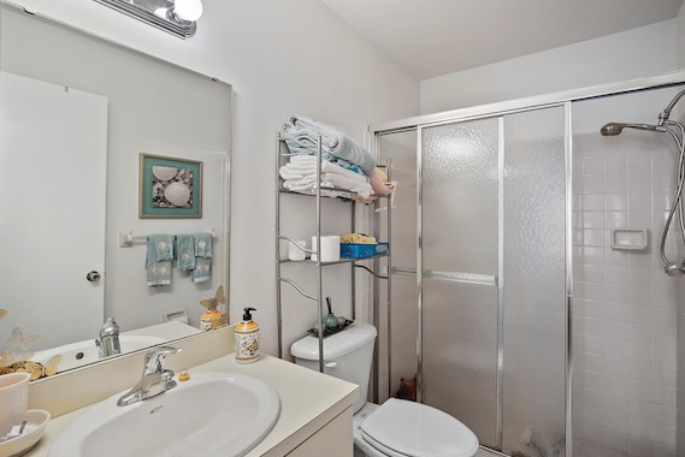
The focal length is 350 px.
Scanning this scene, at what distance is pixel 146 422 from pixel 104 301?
34cm

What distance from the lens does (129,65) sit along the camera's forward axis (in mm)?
1005

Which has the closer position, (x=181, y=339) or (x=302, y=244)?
(x=181, y=339)

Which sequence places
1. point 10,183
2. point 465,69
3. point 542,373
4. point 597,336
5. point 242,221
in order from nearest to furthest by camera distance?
1. point 10,183
2. point 242,221
3. point 542,373
4. point 597,336
5. point 465,69

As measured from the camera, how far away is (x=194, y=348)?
1.16 metres

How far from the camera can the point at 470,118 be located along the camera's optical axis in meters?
1.78

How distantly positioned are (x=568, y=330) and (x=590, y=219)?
86cm

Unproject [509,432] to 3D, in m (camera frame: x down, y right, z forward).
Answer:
(1.02, 0.84, 1.74)

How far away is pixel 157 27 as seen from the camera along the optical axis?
41.6 inches

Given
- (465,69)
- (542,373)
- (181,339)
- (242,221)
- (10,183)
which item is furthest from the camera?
(465,69)

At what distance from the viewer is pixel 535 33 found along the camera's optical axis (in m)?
1.96

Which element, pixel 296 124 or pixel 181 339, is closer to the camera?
pixel 181 339

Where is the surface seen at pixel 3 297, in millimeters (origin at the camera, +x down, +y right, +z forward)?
(155, -767, 807)

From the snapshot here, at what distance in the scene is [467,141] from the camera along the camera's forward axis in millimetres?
1805

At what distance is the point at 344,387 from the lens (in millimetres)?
1031

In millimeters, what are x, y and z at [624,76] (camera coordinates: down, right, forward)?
(-891, 1646, 1964)

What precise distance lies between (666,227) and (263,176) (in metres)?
1.94

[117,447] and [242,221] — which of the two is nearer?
[117,447]

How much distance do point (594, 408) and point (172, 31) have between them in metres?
2.84

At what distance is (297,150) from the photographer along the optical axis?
1.46m

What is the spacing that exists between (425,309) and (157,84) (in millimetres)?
1647

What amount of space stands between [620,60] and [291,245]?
2168 millimetres

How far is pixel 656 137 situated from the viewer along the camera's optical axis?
1.86 m
